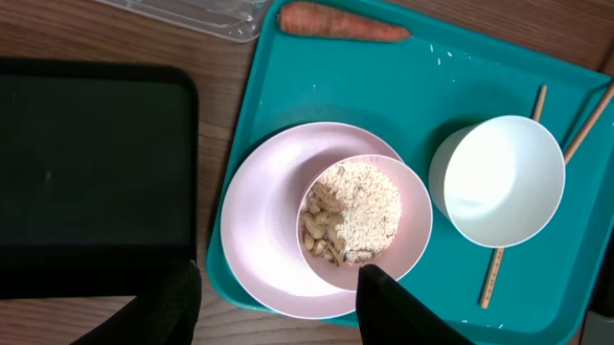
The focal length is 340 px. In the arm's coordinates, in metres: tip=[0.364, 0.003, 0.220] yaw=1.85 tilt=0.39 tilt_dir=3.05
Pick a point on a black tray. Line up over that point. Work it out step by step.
Black tray: pixel (71, 134)
Going straight down, the gripper lands at: (244, 174)
Offset right in the image ~ -0.148 m
Offset up in the image ~ 0.034 m
Image right, in the arm's axes = (cos(yaw), sin(yaw)) = (cos(1.85), sin(1.85)) = (-0.276, 0.961)
Image up, in the arm's axes = (-sin(yaw), cos(yaw)) = (-0.961, -0.276)
Move = offset right * image right + offset up * image up = -0.148 * (-0.276, 0.961) + 0.034 * (-0.961, -0.276) = (0.008, -0.152) m
New position = tip + move = (0.364, 0.003) + (0.008, -0.152) = (0.372, -0.149) m
Length of the move = sqrt(0.008**2 + (-0.152)**2) = 0.152 m
Already lined up (within 0.02 m)? 0.152 >= 0.02, so no
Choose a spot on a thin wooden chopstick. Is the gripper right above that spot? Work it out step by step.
Thin wooden chopstick: pixel (496, 260)
Going straight down, the gripper lands at: (244, 174)
Offset right in the image ~ 0.266 m
Offset up in the image ~ -0.099 m
Image right, in the arm's axes = (cos(yaw), sin(yaw)) = (cos(1.85), sin(1.85)) = (-0.276, 0.961)
Image up, in the arm's axes = (-sin(yaw), cos(yaw)) = (-0.961, -0.276)
Move = offset right * image right + offset up * image up = 0.266 * (-0.276, 0.961) + (-0.099) * (-0.961, -0.276) = (0.022, 0.283) m
New position = tip + move = (0.364, 0.003) + (0.022, 0.283) = (0.386, 0.286) m
Length of the move = sqrt(0.022**2 + 0.283**2) = 0.284 m
Lined up (within 0.02 m)? 0.284 >= 0.02, so no
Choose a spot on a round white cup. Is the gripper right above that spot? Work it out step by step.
Round white cup: pixel (496, 176)
Going straight down, the gripper lands at: (244, 174)
Offset right in the image ~ 0.254 m
Offset up in the image ~ -0.007 m
Image right, in the arm's axes = (cos(yaw), sin(yaw)) = (cos(1.85), sin(1.85)) = (-0.276, 0.961)
Image up, in the arm's axes = (-sin(yaw), cos(yaw)) = (-0.961, -0.276)
Move = offset right * image right + offset up * image up = 0.254 * (-0.276, 0.961) + (-0.007) * (-0.961, -0.276) = (-0.063, 0.246) m
New position = tip + move = (0.364, 0.003) + (-0.063, 0.246) = (0.301, 0.249) m
Length of the move = sqrt((-0.063)**2 + 0.246**2) = 0.254 m
Lined up (within 0.02 m)? 0.254 >= 0.02, so no
